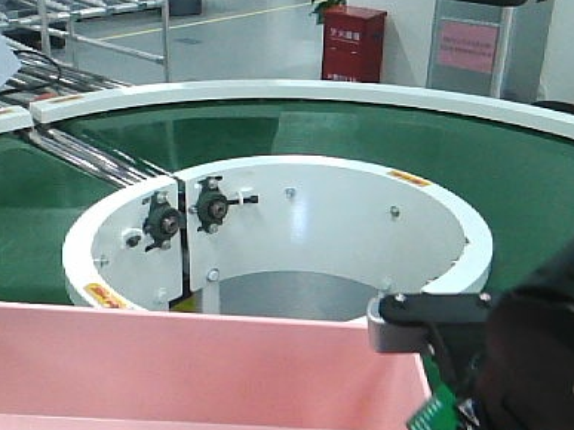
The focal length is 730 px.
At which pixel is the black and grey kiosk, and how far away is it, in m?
(484, 40), 3.320 m
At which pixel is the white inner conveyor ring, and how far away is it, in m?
(298, 235), 1.408 m
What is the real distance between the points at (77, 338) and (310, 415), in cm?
18.2
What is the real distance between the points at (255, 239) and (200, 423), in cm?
87.1
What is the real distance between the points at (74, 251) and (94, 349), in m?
0.554
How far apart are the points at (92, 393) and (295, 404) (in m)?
0.148
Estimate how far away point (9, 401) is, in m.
0.522
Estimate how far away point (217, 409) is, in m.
0.538
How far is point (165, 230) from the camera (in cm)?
124.5
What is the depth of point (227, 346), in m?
0.506
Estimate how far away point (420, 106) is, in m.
1.747
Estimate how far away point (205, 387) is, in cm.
52.5
